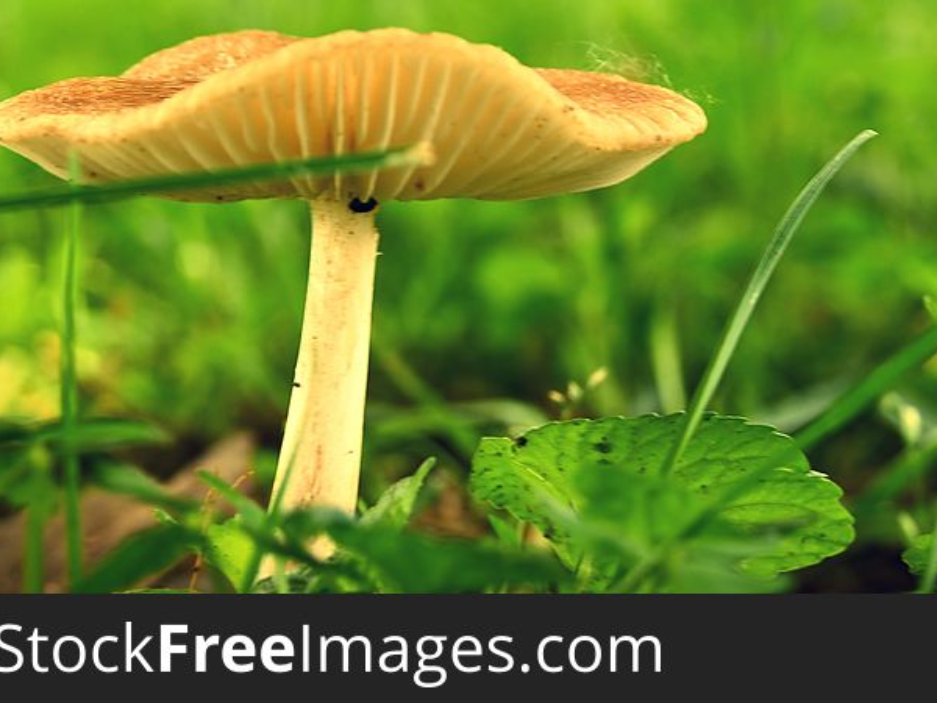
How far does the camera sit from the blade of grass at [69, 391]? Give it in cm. 12.9 cm, roughly.
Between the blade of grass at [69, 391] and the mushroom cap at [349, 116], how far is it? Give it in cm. Approximately 2.9 cm.
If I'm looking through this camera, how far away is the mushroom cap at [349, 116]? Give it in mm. Looks like 130 mm.
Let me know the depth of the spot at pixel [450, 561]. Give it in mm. Estimated at 115 mm.
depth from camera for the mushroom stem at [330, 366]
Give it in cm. Maybe 14.3 cm.
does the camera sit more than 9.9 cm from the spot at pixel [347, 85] yes
